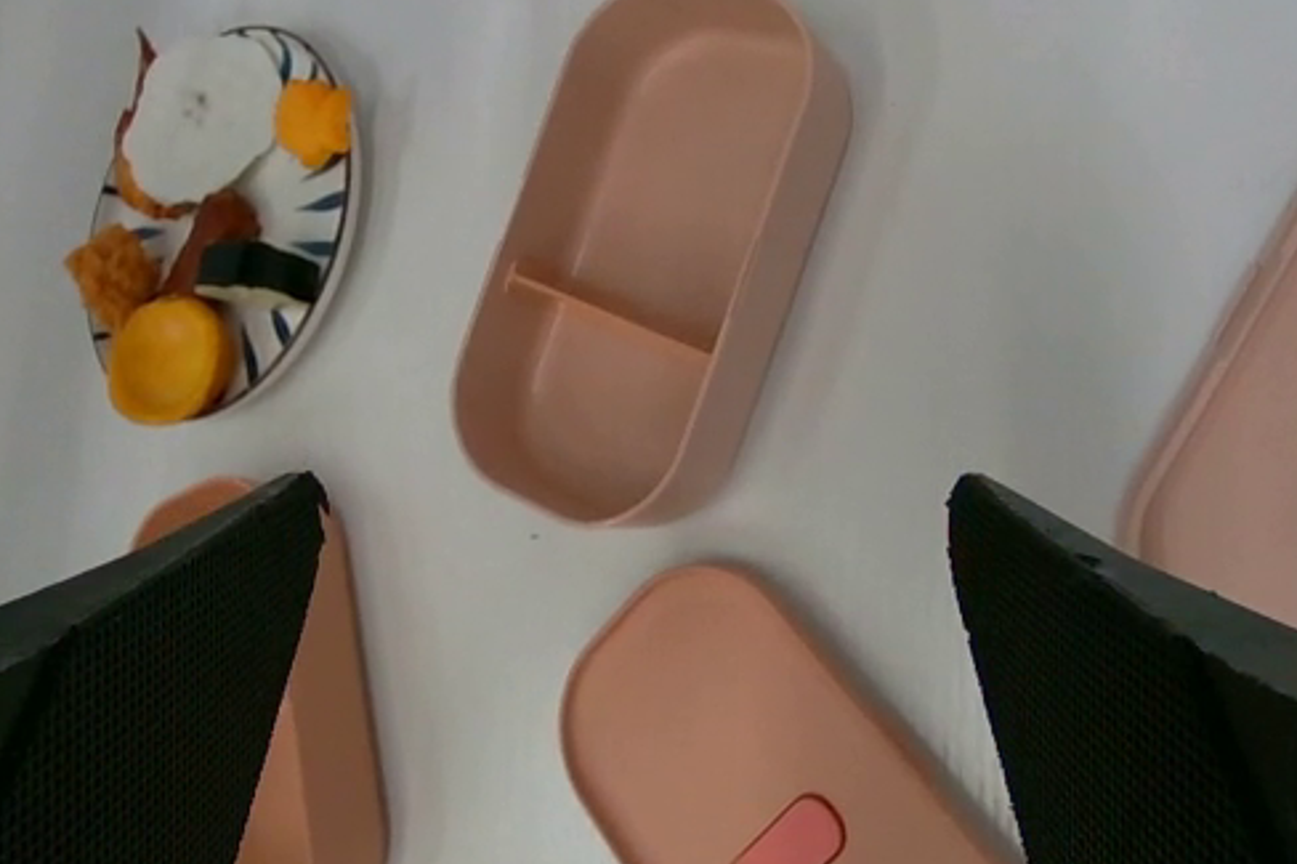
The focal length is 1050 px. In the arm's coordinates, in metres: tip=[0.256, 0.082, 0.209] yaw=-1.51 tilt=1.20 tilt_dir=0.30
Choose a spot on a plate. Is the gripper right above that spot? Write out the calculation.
Plate: pixel (309, 208)
Where the gripper would land: (978, 552)
Gap right in the image: about -0.296 m
Gap up in the image: about 0.167 m
Image right, in the arm's axes = (cos(yaw), sin(yaw)) = (cos(-1.51), sin(-1.51)) = (0.061, -0.998)
Image up, in the arm's axes = (-sin(yaw), cos(yaw)) = (0.998, 0.061)
Move = gap right * image right + gap up * image up = -0.296 * (0.061, -0.998) + 0.167 * (0.998, 0.061) = (0.149, 0.306) m
Target = tip + move = (0.256, 0.082) + (0.149, 0.306) = (0.405, 0.388) m
Length of the move = sqrt(0.149^2 + 0.306^2) = 0.340 m
Lined up (within 0.02 m)? 0.340 >= 0.02, so no
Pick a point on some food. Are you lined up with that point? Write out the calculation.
Food: pixel (256, 275)
Where the gripper would land: (978, 552)
Gap right in the image: about -0.285 m
Gap up in the image: about 0.124 m
Image right, in the arm's axes = (cos(yaw), sin(yaw)) = (cos(-1.51), sin(-1.51)) = (0.061, -0.998)
Image up, in the arm's axes = (-sin(yaw), cos(yaw)) = (0.998, 0.061)
Move = gap right * image right + gap up * image up = -0.285 * (0.061, -0.998) + 0.124 * (0.998, 0.061) = (0.106, 0.292) m
Target = tip + move = (0.256, 0.082) + (0.106, 0.292) = (0.362, 0.374) m
Length of the move = sqrt(0.106^2 + 0.292^2) = 0.311 m
Lined up (within 0.02 m)? 0.311 >= 0.02, so no
